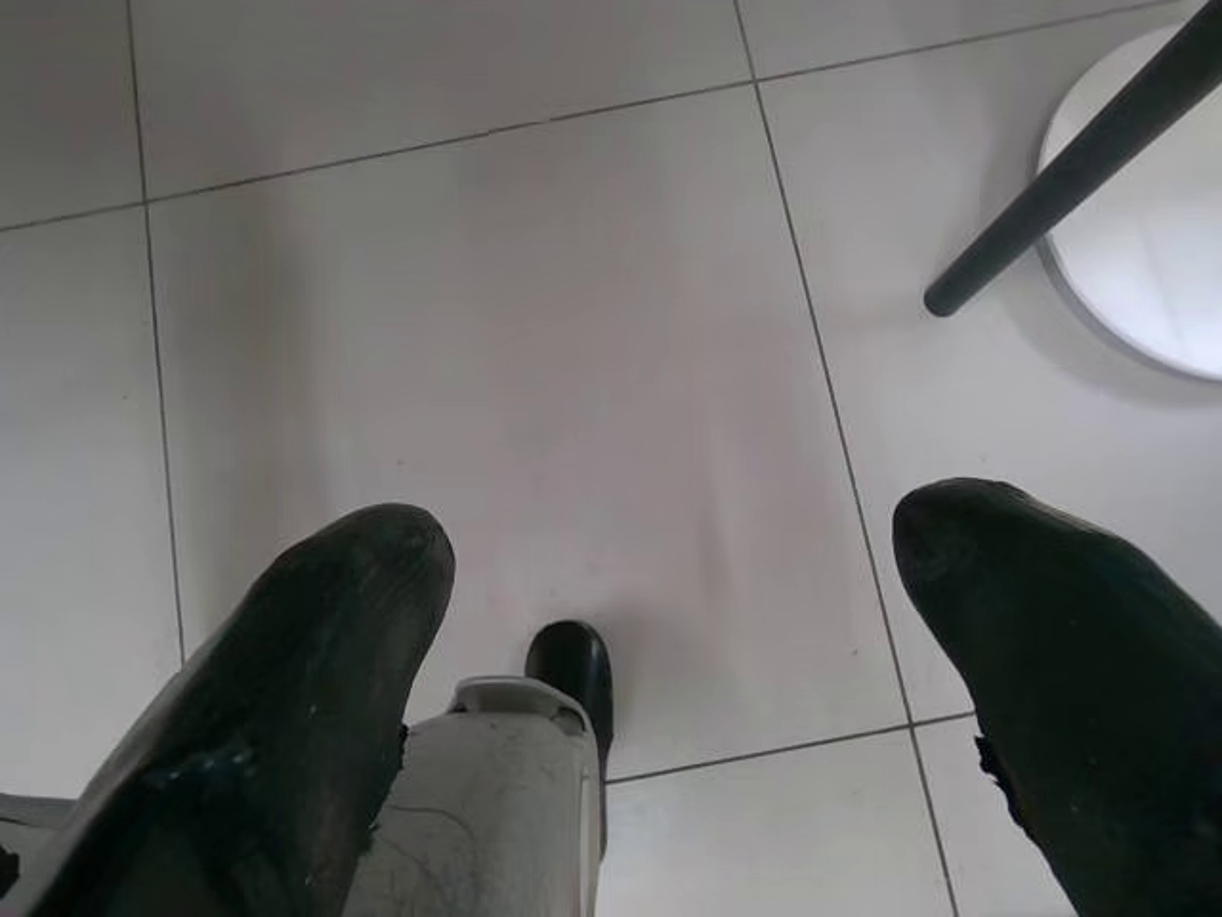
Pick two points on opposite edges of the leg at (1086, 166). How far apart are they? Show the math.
Physical span: about 2.6 cm
Opposite edges: (1067, 147), (1102, 182)
Apparent span = sqrt((1102 - 1067)^2 + (182 - 147)^2) = 49 px
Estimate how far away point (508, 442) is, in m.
0.64
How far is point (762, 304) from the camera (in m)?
0.66
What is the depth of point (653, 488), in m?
0.63
